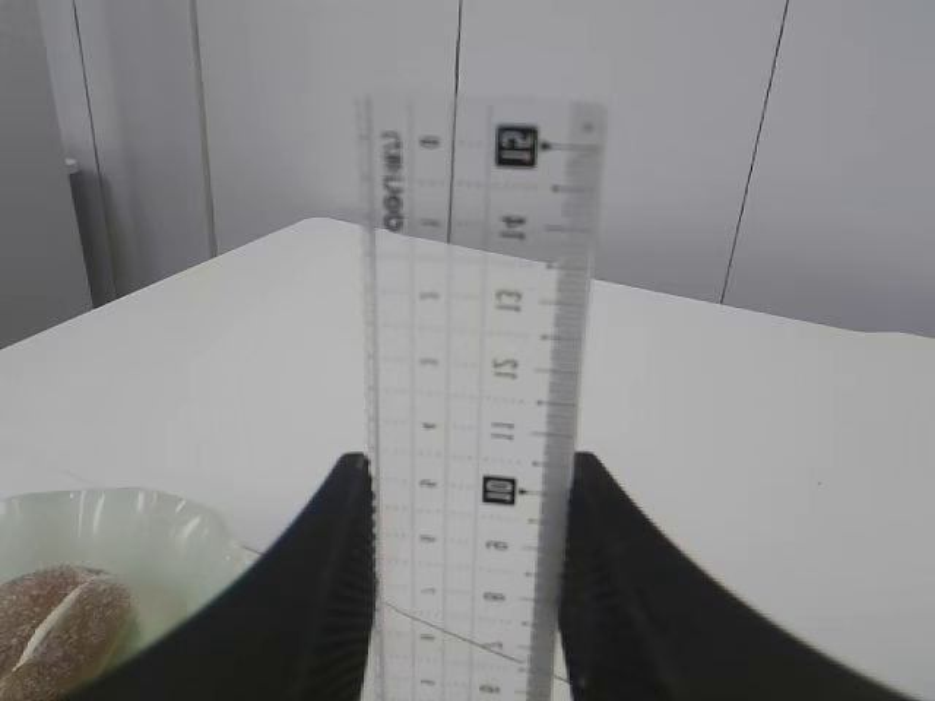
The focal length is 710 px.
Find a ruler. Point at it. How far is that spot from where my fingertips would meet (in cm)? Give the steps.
Where the fingertips would meet: at (463, 473), depth ≈ 12.1 cm
Ruler: at (482, 189), depth ≈ 9.0 cm
Forward = object depth - fingertip depth = 9.0 - 12.1 = -3.1 cm
Right of the fingertips ≈ 0.3 cm
Down from the fingertips ≈ -4.2 cm
Distance = sqrt(forward^2 + right^2 + down^2) = sqrt((-3.1)^2 + 0.3^2 + (-4.2)^2) = 5.2 cm
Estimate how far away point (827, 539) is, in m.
0.496
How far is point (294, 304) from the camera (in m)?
0.827
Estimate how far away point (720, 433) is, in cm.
61.2
